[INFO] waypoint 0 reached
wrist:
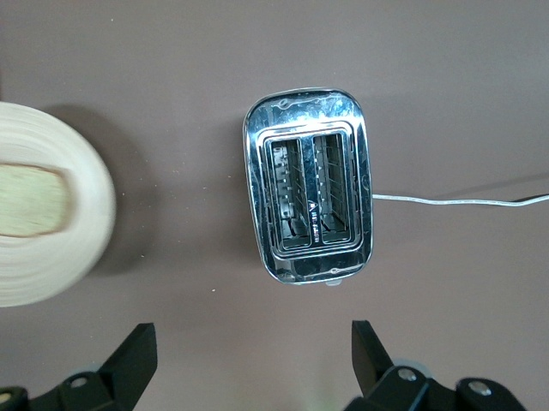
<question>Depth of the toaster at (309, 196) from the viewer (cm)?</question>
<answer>Around 42.5 centimeters</answer>
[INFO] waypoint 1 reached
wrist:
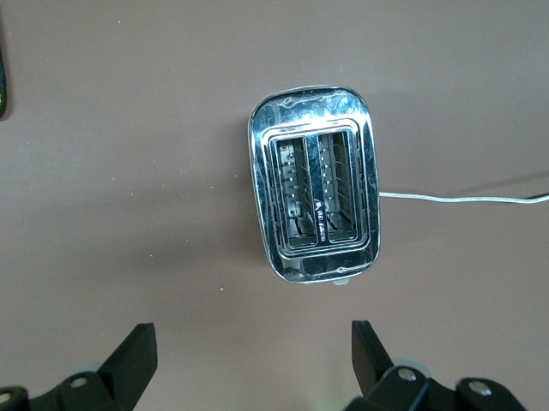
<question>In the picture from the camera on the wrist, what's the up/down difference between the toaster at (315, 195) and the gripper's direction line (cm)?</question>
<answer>4.4 centimeters up</answer>
